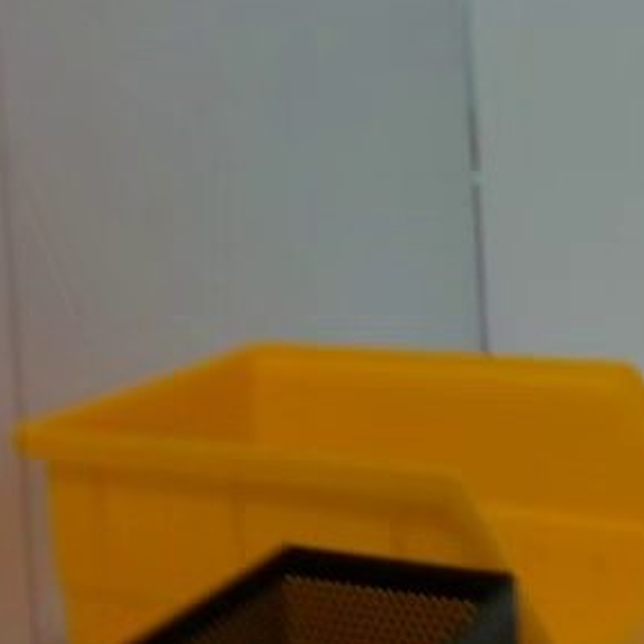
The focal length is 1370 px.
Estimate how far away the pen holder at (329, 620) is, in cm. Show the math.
Actual span ≈ 8.3 cm
Opposite edges: (185, 611), (516, 611)
Apparent span = 516 - 185 = 331 px
Distance from the camera = focal length * actual span / apparent span = 1370 * 8.3 / 331 = 34.4 cm
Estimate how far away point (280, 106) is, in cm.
74.0
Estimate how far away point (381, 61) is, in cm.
83.2
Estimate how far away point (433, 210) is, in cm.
88.3
